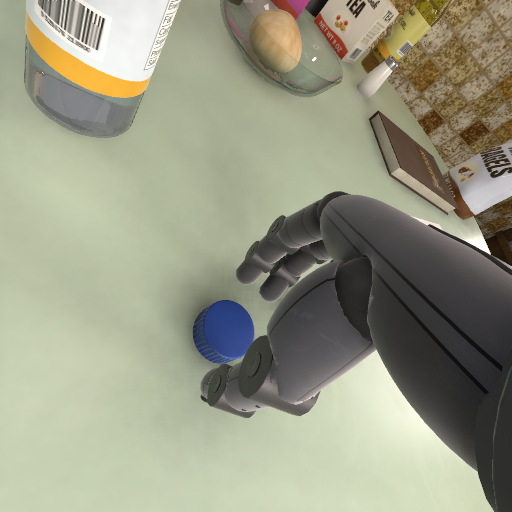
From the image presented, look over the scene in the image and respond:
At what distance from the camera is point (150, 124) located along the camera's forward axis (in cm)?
24.8

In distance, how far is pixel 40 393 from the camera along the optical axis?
0.441ft

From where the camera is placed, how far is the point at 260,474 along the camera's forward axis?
0.18 meters

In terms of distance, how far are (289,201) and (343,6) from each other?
0.63 meters

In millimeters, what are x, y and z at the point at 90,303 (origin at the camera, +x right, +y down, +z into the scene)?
(-90, 26, 162)

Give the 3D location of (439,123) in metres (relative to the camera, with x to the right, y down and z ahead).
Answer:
(0.714, -0.516, 1.162)

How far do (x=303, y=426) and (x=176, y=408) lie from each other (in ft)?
0.31

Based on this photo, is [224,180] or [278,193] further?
[278,193]

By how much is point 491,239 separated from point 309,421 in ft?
6.07

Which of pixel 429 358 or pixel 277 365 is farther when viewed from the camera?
pixel 277 365

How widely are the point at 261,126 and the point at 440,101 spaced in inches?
42.79

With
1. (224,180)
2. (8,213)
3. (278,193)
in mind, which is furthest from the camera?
(278,193)

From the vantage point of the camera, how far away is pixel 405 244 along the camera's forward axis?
0.256 ft

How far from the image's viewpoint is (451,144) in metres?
1.22

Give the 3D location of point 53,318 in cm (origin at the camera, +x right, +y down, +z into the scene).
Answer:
(-10.2, 3.1, 15.0)

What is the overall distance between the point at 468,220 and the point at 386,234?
832mm

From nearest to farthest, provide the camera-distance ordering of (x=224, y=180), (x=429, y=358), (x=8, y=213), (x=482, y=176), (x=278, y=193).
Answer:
(x=429, y=358)
(x=8, y=213)
(x=224, y=180)
(x=278, y=193)
(x=482, y=176)

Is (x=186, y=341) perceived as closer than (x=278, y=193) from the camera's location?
Yes

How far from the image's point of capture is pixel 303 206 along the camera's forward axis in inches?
13.00

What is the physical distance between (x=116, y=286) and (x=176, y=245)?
0.05m

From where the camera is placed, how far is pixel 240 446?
0.577 ft

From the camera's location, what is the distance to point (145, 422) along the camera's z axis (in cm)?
15.3

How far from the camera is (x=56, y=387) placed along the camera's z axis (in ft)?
0.46
